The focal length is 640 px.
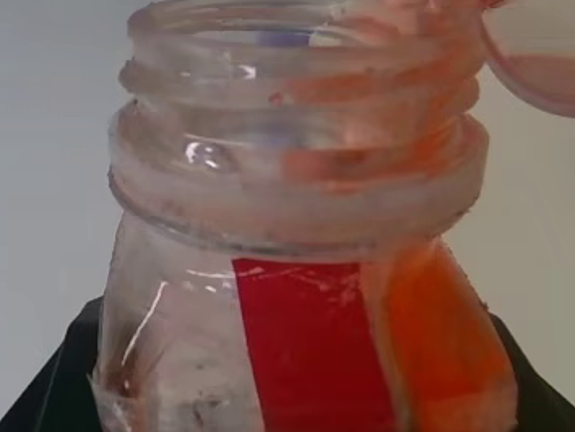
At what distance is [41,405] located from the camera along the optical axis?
0.07 meters

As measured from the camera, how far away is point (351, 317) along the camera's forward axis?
2.51 inches

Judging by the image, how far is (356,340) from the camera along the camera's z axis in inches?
2.50

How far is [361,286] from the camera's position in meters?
0.06

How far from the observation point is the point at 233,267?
0.07 meters

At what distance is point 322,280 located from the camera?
64 mm

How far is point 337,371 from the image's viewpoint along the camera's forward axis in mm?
62

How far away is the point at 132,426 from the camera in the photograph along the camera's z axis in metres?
0.06
